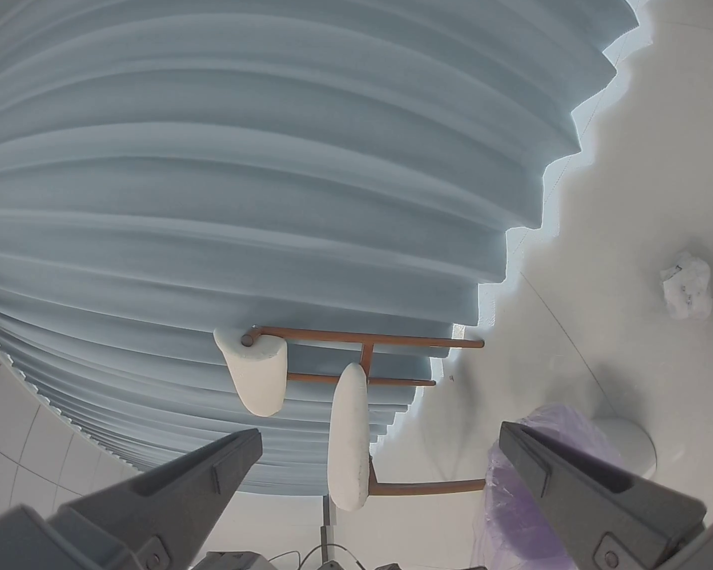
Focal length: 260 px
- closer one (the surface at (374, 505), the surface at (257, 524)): The surface at (374, 505)
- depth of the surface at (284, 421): 46.8 inches
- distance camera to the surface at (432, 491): 18.2 inches
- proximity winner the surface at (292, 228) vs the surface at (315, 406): The surface at (292, 228)
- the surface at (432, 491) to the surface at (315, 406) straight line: 27.8 inches
